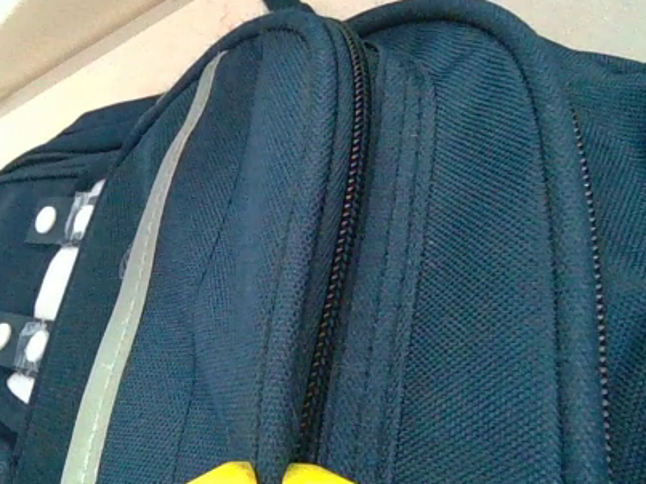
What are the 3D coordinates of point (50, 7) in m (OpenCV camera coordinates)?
(-0.212, -0.183, 0.476)

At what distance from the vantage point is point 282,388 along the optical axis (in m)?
0.096

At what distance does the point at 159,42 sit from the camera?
1.594ft

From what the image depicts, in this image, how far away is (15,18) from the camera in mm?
465

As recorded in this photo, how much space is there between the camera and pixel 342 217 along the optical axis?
4.52 inches

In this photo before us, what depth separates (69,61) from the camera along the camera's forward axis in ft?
1.645

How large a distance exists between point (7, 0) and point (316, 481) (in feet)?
1.599

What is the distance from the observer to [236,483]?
0.268 feet

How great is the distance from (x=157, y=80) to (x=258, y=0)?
0.331ft

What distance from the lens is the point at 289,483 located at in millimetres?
83

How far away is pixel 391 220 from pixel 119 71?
16.37 inches

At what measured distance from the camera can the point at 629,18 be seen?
1.421 feet

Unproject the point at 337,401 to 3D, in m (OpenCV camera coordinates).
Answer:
(0.002, 0.026, 0.104)

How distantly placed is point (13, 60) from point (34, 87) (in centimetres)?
2.6
